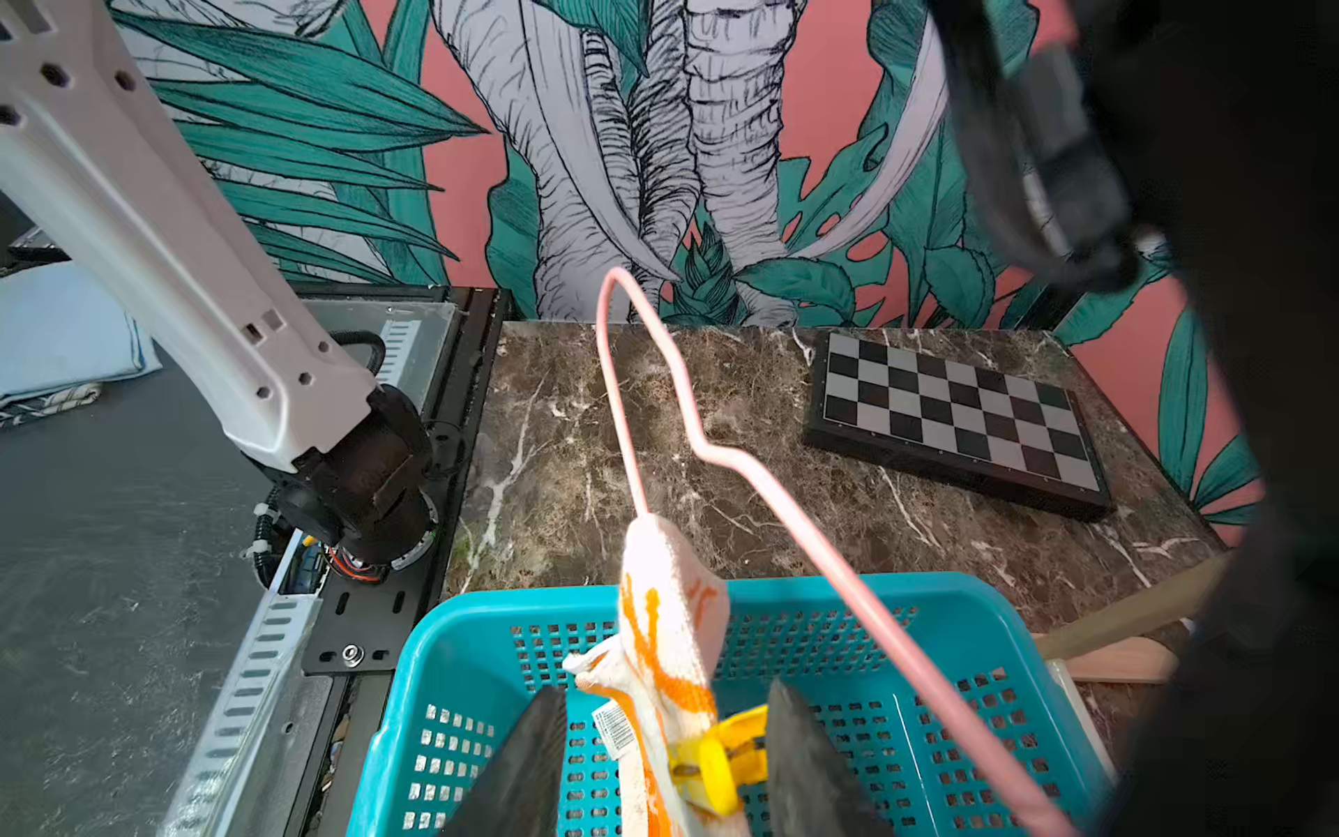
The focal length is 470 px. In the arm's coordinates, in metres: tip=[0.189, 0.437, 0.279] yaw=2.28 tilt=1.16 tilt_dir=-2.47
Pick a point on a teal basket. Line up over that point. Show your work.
Teal basket: at (485, 649)
Spot straight below the gripper: (651, 741)
Offset right in the image ≈ -0.089 m
Offset up in the image ≈ 0.061 m
Image right, in the arm's axes = (cos(yaw), sin(yaw)) = (cos(2.28), sin(2.28)) = (-0.651, 0.759)
Image up, in the arm's axes = (-sin(yaw), cos(yaw)) = (-0.759, -0.651)
Move = offset right × image right + offset up × image up = -0.089 × (-0.651, 0.759) + 0.061 × (-0.759, -0.651) = (0.012, -0.107) m
Target = tip + move = (0.189, 0.437) + (0.012, -0.107) = (0.201, 0.330) m
Distance to move = √(0.012² + (-0.107)²) = 0.108 m
Already lined up (within 0.02 m)? 0.108 ≥ 0.02, so no
